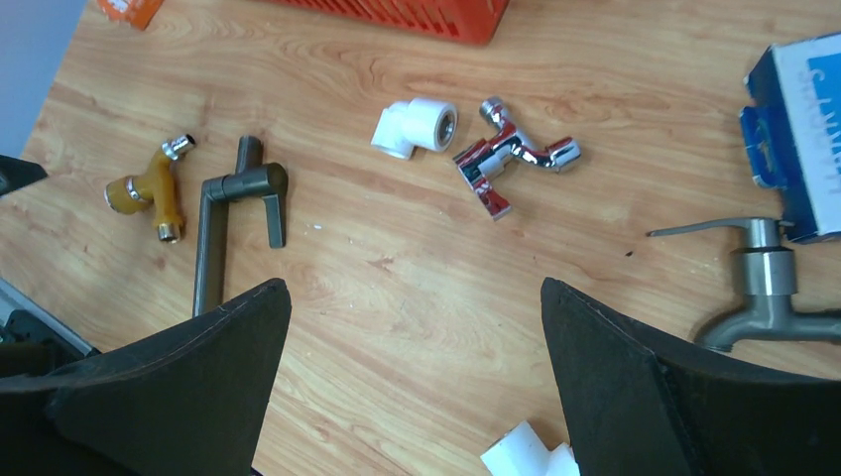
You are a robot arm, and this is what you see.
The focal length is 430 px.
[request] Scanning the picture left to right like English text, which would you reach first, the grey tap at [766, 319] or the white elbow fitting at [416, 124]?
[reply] the white elbow fitting
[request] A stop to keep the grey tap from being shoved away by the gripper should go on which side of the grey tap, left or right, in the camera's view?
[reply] right
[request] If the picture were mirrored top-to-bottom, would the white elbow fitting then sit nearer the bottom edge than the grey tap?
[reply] yes
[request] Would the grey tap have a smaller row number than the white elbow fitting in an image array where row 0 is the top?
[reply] no
